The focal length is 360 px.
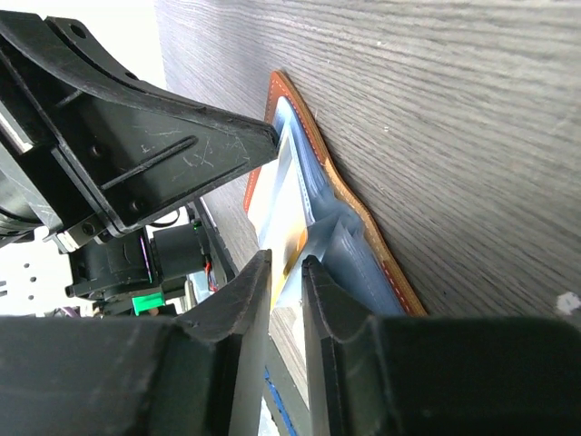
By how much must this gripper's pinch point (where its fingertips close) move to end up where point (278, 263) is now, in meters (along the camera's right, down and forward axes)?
(-0.003, 0.003, 0.015)

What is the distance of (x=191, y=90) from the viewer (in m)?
0.374

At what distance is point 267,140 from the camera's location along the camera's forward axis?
0.508ft

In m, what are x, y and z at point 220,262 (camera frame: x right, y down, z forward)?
(-0.077, 0.048, 0.382)

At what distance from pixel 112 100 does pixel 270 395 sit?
0.896 ft

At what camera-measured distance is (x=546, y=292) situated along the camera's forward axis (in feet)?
0.230

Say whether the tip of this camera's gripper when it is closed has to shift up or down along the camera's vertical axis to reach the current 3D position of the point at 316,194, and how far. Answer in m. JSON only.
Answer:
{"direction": "up", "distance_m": 0.026}

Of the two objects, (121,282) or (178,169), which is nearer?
(178,169)

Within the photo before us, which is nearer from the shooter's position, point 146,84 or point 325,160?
point 325,160

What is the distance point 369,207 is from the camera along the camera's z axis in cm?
12.0

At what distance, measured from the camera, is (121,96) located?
14.5cm

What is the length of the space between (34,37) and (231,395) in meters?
0.161

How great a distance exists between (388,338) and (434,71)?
72 millimetres

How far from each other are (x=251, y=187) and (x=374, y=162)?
0.122 metres

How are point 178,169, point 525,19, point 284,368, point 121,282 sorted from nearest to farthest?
point 525,19
point 178,169
point 284,368
point 121,282

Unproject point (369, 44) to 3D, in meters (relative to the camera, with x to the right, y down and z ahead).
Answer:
(0.022, -0.050, 0.103)

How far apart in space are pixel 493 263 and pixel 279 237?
0.101 m

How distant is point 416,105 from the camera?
0.091 meters

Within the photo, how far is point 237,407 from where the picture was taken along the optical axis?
0.068 meters

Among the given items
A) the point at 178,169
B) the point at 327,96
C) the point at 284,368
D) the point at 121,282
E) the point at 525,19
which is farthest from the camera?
the point at 121,282

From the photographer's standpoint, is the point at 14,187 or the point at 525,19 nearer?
the point at 525,19

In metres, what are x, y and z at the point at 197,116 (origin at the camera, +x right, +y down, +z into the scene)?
(-0.041, -0.043, 0.152)

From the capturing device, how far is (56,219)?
15.2 cm

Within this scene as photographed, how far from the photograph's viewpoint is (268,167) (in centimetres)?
18.0

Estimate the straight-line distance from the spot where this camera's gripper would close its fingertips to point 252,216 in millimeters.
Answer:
76

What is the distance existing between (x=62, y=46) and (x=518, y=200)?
179mm

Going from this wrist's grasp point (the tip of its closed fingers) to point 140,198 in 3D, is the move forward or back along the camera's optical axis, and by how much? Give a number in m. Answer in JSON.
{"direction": "forward", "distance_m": 0.020}
